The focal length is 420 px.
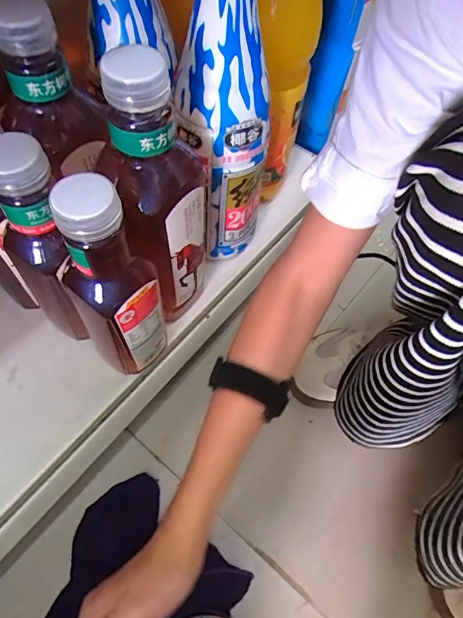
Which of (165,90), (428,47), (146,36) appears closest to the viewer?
(428,47)

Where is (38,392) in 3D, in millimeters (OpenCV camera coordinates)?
(-178, 77, 392)

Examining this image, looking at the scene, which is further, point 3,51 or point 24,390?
point 24,390

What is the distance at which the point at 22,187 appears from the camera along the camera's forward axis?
270 millimetres

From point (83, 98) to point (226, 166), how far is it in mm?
123

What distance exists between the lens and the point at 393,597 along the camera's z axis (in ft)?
1.43

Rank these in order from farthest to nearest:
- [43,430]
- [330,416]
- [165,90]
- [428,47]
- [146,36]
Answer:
1. [330,416]
2. [43,430]
3. [146,36]
4. [165,90]
5. [428,47]

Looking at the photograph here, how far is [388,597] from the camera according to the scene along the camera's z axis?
1.421 ft

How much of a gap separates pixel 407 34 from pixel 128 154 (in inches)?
6.90

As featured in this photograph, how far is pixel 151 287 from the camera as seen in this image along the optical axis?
32.2 centimetres

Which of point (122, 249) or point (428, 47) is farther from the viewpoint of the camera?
point (122, 249)

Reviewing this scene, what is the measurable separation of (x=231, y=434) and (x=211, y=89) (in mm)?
257

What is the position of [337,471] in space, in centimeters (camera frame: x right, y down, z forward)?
(12.5, 19.1, 50.0)

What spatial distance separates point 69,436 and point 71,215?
0.719 feet

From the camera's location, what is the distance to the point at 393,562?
1.483ft

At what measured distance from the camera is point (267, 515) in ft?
1.53

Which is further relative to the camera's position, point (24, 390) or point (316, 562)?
point (316, 562)

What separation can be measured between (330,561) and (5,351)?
1.294 feet

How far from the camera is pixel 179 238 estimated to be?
0.34m

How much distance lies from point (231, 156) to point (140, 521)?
0.38m

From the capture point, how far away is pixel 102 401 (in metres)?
0.40

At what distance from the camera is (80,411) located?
15.34 inches

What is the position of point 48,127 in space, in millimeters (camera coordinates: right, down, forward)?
(-139, -138, 323)
